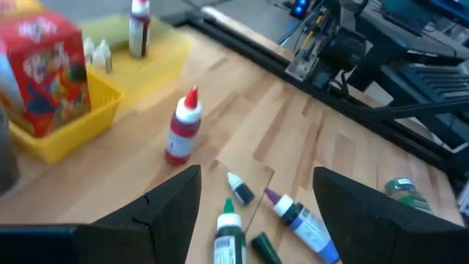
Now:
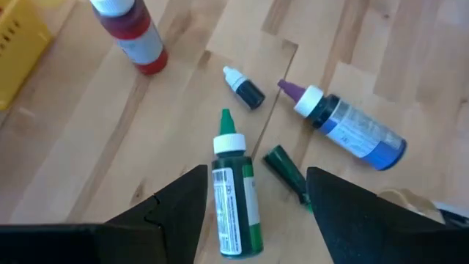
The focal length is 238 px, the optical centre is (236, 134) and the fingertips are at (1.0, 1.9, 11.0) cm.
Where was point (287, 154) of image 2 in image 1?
[268, 239]
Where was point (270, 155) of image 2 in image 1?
[257, 238]
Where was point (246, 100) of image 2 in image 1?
[241, 197]
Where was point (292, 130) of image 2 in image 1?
[270, 226]
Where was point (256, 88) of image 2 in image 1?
[249, 189]
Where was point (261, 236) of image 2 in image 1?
out of view
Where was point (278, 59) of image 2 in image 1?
[261, 176]
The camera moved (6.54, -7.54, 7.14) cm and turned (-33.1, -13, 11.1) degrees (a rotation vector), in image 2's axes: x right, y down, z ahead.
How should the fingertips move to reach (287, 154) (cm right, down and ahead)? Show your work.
Match in image 1: (268, 239)
Lens distortion: small
Corrected for the turn = (268, 239) rotated by (33.1, 13, -11.1) degrees = (329, 84)
Shift in y = 84 − 154 = -70 px
Pixels from centre = 84 − 134 = -50 px
Depth = (focal length × move down − pixels from centre × move ahead) / shift = (238 × (-7.54) − (-50) × 7.14) / (-70) = (-1794.52 − (-357)) / (-70) = -1437.52 / (-70) = 20.5 cm
Right of the camera = (x − centre x) × depth / focal length = (287 − 236) × 20.5 / 238 = 4.4 cm
Down from the camera = (y − centre y) × depth / focal length = (154 − 134) × 20.5 / 238 = 1.7 cm
Offset = (right, down, depth) − fingertips = (4.4, 1.7, 20.5) − (1.0, 1.9, 11.0) = (3.4, -0.2, 9.5) cm
Would closing now pinch that exact spot? no
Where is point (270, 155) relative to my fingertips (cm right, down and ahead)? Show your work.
Match in image 1: (257, 238)
Lens distortion: small
Corrected for the turn = (257, 238) rotated by (33.1, 13, -11.1) degrees = (318, 85)
Shift in y = 85 − 155 = -70 px
Pixels from centre = 85 − 134 = -49 px
Depth = (focal length × move down − pixels from centre × move ahead) / shift = (238 × (-7.54) − (-49) × 7.14) / (-70) = (-1794.52 − (-349.86)) / (-70) = -1444.66 / (-70) = 20.6 cm
Right of the camera = (x − centre x) × depth / focal length = (270 − 236) × 20.6 / 238 = 2.9 cm
Down from the camera = (y − centre y) × depth / focal length = (155 − 134) × 20.6 / 238 = 1.8 cm
Offset = (right, down, depth) − fingertips = (2.9, 1.8, 20.6) − (1.0, 1.9, 11.0) = (1.9, -0.1, 9.6) cm
Would closing now pinch that exact spot? no
